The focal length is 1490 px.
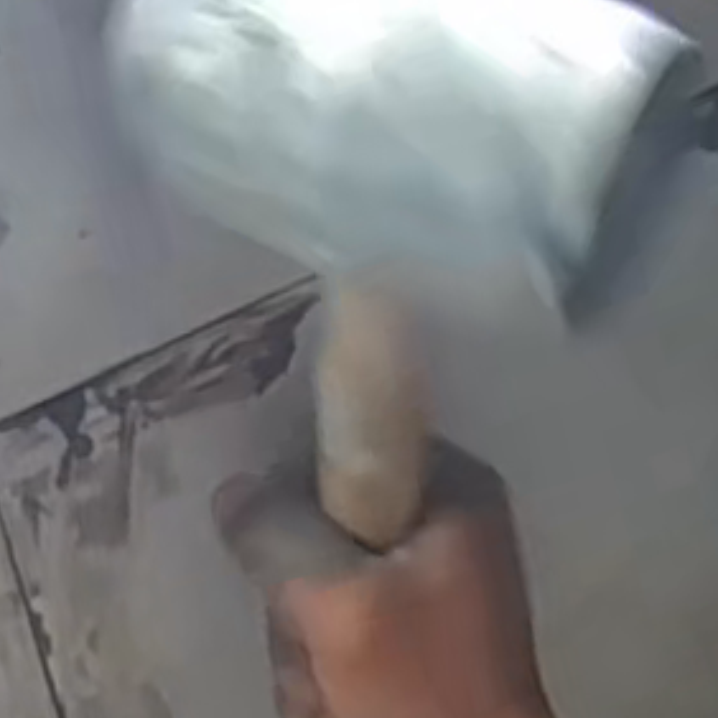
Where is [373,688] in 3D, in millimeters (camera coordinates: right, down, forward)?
(3, 82, 366)

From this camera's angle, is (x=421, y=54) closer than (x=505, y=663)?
Yes

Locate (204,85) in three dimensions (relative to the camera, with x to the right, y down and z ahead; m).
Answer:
(-0.030, -0.054, 0.301)

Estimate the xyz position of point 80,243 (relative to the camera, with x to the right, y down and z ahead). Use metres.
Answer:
(-0.068, -0.028, 0.371)

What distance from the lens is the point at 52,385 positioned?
38.3 cm

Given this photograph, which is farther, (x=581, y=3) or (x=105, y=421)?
(x=105, y=421)

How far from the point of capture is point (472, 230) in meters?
0.29

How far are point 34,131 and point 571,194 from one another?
139 mm

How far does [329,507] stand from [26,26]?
13.4 cm

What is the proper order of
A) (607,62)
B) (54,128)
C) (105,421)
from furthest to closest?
(105,421)
(54,128)
(607,62)

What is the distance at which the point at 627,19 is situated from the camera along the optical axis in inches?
11.53

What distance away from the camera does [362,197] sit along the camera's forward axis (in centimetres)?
29.1

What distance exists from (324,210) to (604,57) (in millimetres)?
61

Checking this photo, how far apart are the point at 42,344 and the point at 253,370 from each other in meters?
0.08

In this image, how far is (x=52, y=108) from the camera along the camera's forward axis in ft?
1.15

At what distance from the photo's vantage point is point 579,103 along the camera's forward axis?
0.28 metres

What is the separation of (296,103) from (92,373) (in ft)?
0.41

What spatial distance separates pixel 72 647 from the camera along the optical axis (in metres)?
0.44

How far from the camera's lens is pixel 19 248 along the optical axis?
365mm

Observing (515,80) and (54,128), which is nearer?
(515,80)

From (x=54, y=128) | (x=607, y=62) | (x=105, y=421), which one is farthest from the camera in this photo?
(x=105, y=421)

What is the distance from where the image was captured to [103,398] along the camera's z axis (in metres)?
0.40

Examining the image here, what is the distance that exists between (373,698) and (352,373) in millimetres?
83
